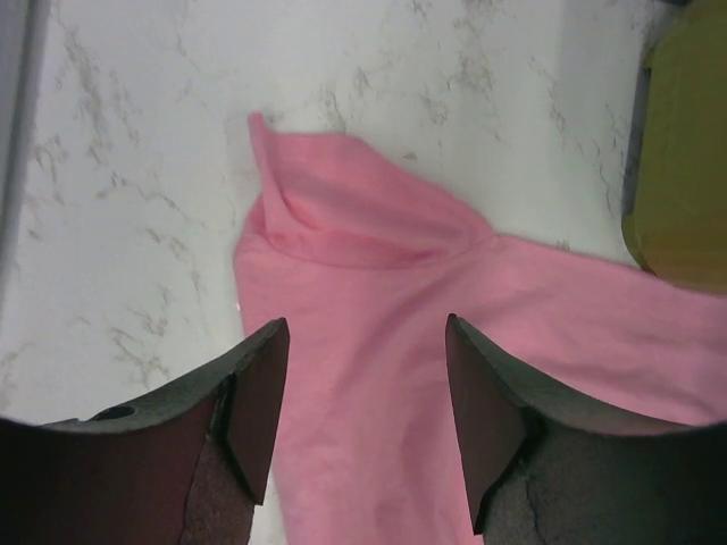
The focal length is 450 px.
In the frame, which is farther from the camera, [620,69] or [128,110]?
[620,69]

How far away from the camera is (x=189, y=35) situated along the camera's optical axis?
346 millimetres

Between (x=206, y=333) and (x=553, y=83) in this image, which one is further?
(x=553, y=83)

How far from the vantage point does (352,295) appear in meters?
0.361

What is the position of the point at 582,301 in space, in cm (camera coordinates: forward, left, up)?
(38.1, -18.3, -2.3)

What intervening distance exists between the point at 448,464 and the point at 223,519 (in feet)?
1.058

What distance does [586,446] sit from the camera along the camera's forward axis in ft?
0.172

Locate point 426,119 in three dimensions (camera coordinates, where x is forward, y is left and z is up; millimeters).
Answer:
(365, -47, 127)

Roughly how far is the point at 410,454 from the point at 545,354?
142mm

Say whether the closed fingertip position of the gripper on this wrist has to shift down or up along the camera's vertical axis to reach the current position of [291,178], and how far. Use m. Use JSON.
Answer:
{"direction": "up", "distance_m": 0.095}

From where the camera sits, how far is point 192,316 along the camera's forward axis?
1.145ft

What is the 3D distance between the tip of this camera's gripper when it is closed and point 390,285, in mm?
216

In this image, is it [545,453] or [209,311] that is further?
[209,311]

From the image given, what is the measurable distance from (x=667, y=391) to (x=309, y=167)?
36.6 cm

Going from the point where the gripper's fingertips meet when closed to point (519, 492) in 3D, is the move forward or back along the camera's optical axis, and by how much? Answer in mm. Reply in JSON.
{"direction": "back", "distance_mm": 73}

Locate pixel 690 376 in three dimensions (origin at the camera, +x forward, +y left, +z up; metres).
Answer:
(0.392, -0.285, -0.091)

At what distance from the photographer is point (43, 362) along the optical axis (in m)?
0.338

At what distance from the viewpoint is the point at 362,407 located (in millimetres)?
363

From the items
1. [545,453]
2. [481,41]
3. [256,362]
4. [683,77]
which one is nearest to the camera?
[545,453]

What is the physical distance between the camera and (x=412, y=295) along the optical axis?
0.366 metres

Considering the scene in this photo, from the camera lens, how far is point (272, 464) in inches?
14.03

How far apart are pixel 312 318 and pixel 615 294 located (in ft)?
0.855

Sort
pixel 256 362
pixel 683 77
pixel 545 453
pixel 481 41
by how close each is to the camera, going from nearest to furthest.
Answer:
1. pixel 545 453
2. pixel 256 362
3. pixel 683 77
4. pixel 481 41

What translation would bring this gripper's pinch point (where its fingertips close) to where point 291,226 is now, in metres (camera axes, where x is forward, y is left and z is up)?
(0.206, 0.061, 0.057)

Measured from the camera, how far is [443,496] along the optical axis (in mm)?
371

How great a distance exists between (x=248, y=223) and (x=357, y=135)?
112 mm

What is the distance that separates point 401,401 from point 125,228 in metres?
0.258
